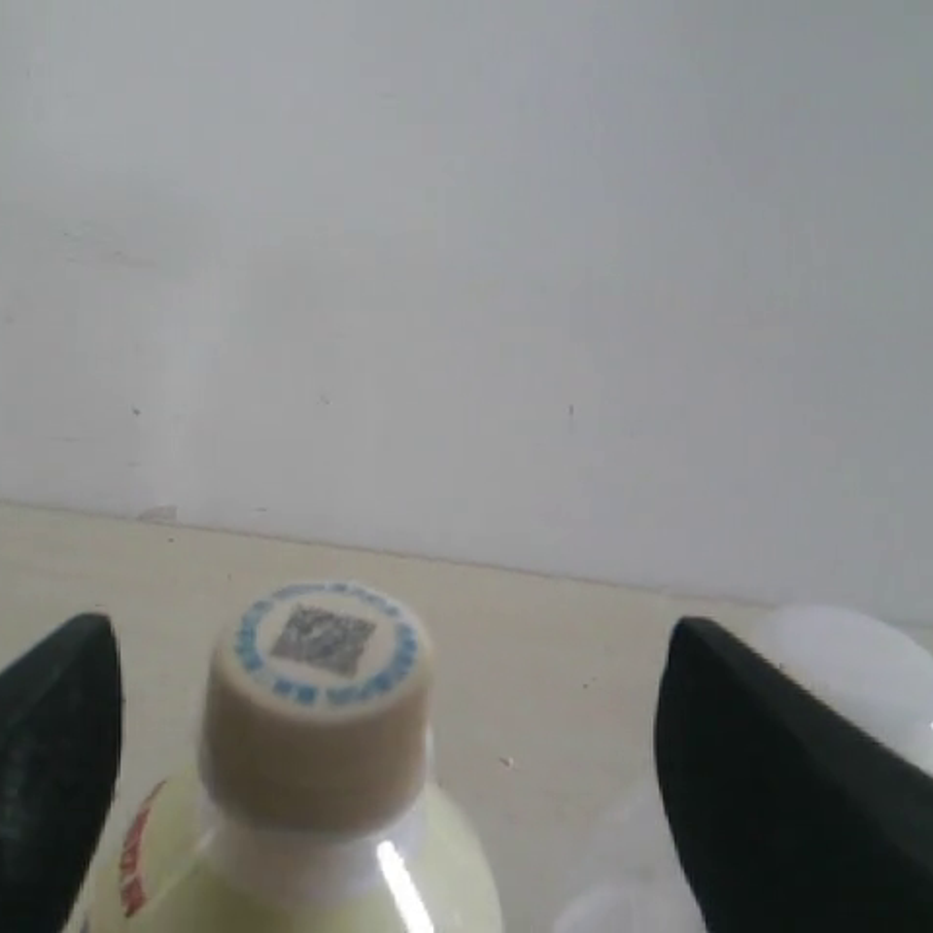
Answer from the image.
Compared with the jaws, the rounded white cap located at (863, 681) is off to the right.
Compared with the jaws, the blue-ringed QR code located at (319, 638) is off to the left.
In the wrist camera view, aligning the jaws with the beige ribbed cap located at (319, 702) takes a move of 10 mm to the left and 0 mm down.
